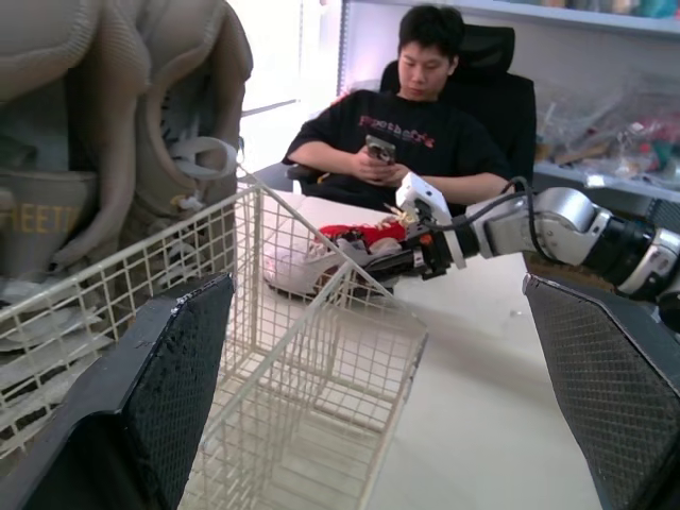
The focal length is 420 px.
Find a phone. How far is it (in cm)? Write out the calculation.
Location: (380, 149)
Endpoints: (367, 145), (395, 155)
Apparent span = √((395 − 367)² + (155 − 145)²) = 30 px
Physical span ≈ 7.2 cm
Distance = focal length × physical span ÷ apparent span = 420 × 7.2 ÷ 30 = 100.8 cm
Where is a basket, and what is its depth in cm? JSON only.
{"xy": [317, 371], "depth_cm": 36.9}
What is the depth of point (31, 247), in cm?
16.4
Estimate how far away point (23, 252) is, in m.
0.163
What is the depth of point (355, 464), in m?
0.318
